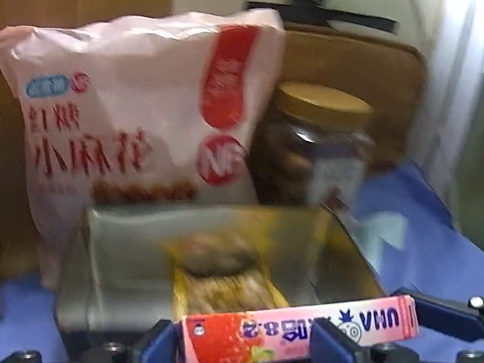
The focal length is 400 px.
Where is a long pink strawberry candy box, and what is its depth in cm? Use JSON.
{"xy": [234, 339], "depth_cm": 14.6}
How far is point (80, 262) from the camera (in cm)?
24.6
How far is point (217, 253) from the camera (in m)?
0.310
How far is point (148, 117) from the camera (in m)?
0.287
